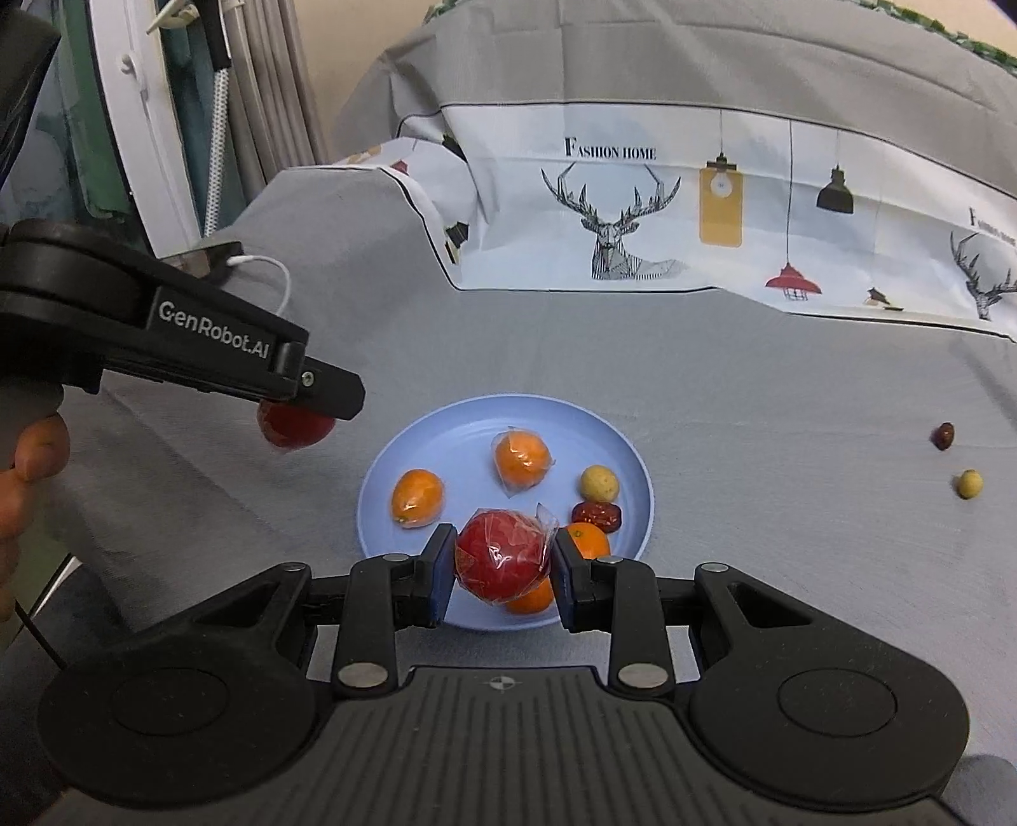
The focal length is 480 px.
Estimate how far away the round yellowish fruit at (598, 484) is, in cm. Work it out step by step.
Actual size ≈ 2.6 cm
Opposite edges: (580, 484), (619, 484)
Size in the image = 619 - 580 = 39 px
Distance = focal length * actual size / size in the image = 480 * 2.6 / 39 = 32.0 cm
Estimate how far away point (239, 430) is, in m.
0.293
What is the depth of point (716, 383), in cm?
40.1
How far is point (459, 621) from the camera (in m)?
0.253
